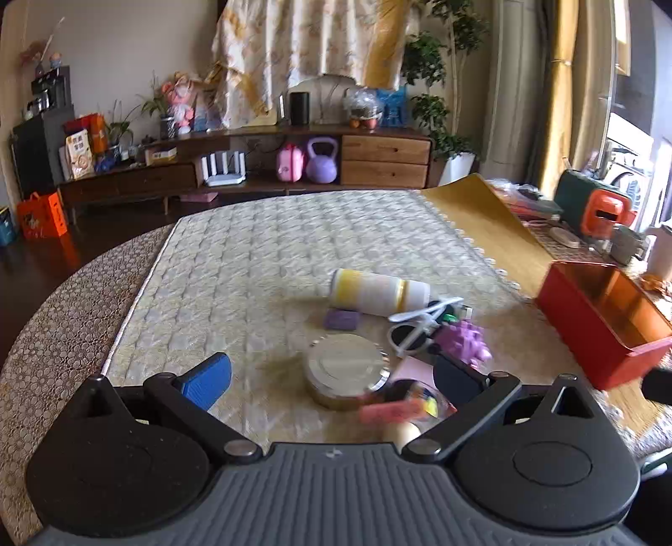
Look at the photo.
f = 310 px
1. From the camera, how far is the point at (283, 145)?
172.7 centimeters.
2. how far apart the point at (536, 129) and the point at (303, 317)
185.8 centimeters.
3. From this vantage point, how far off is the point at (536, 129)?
140.1 centimeters.
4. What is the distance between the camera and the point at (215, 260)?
44.9 centimeters.
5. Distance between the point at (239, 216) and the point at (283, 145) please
133.9 centimeters.
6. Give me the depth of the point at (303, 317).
35.5 centimeters.
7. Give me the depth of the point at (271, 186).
172.1 centimeters.
